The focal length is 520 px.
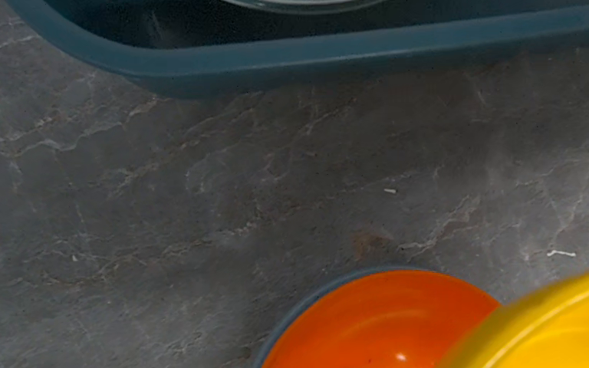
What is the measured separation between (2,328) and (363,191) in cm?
15.7

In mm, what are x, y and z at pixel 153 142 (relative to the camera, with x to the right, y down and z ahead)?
(-58, -15, 238)

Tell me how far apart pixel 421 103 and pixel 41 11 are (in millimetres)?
153

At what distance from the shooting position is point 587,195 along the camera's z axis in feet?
0.789

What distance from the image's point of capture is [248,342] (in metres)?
0.225

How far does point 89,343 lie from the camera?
0.223m

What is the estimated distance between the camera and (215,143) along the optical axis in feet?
0.784

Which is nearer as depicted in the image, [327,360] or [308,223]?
[327,360]

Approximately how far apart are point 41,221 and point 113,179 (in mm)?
31

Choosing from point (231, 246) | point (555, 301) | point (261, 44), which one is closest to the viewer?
point (555, 301)

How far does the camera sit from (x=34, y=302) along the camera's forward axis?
226mm

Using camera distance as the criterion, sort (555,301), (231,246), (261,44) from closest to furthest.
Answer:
(555,301)
(261,44)
(231,246)

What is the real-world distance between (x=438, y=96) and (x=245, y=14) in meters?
0.095

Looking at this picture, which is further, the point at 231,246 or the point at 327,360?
the point at 231,246

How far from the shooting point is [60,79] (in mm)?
242

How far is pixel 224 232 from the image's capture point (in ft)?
0.763

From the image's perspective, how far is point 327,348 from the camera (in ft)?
0.585

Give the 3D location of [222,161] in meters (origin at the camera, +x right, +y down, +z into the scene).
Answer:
(-0.030, -0.008, 0.238)

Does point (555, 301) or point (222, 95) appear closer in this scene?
point (555, 301)

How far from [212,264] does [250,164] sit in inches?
1.74

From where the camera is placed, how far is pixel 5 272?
228 millimetres

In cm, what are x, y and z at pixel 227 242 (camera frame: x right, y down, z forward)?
(-2.7, 2.5, 23.2)

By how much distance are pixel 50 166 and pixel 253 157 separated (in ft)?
0.269
